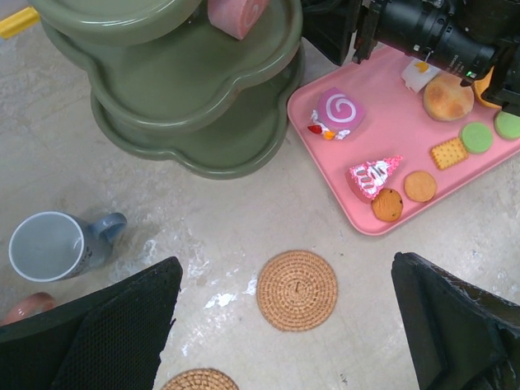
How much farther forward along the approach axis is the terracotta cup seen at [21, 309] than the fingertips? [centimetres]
Approximately 6.9 cm.

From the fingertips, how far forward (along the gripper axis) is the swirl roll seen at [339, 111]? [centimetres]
Approximately 30.2 cm.

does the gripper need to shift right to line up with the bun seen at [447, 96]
Yes.

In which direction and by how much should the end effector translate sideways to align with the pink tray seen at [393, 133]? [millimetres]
121 mm right.

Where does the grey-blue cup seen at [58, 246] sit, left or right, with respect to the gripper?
Left.

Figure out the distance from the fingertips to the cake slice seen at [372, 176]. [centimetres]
Approximately 30.2 cm.

